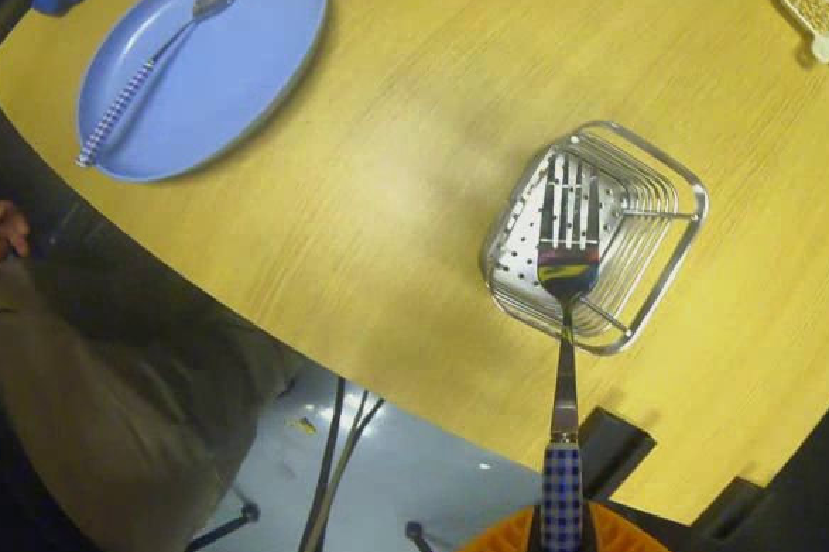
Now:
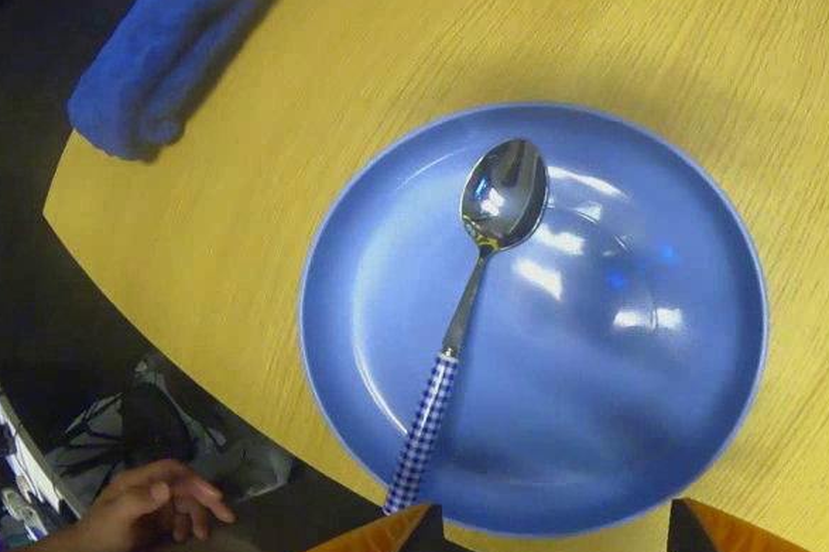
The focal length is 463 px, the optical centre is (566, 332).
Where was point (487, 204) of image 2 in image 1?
out of view
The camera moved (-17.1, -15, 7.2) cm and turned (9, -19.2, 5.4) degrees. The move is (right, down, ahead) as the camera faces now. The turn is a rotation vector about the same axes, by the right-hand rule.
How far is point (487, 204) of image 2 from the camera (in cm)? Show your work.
Match in image 1: out of view, so can't triangulate
Depth ≈ 19.1 cm
